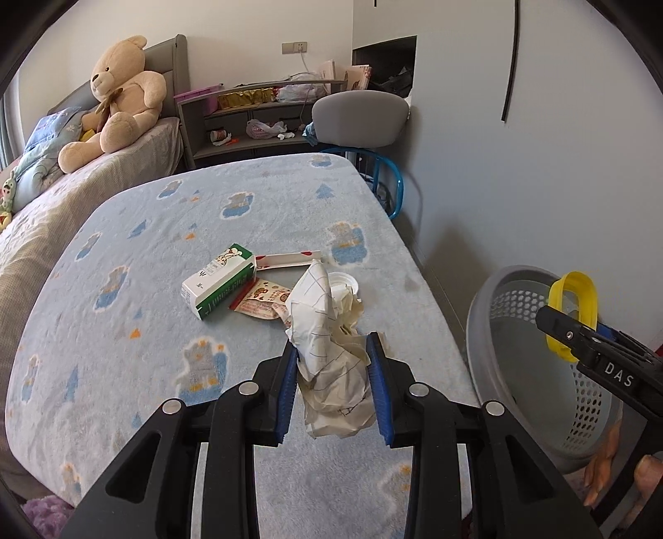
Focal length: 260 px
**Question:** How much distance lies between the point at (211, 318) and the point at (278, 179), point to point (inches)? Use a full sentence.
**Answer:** distance from the point at (211, 318) to the point at (278, 179) is roughly 12.7 inches

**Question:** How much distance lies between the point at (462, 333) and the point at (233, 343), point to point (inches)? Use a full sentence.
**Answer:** distance from the point at (462, 333) to the point at (233, 343) is roughly 27.3 inches

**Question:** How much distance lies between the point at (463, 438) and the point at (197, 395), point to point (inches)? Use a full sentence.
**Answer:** distance from the point at (463, 438) to the point at (197, 395) is roughly 8.1 inches

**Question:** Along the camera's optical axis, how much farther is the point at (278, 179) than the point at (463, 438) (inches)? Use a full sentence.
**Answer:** Along the optical axis, the point at (278, 179) lies beyond the point at (463, 438) by 15.6 inches.

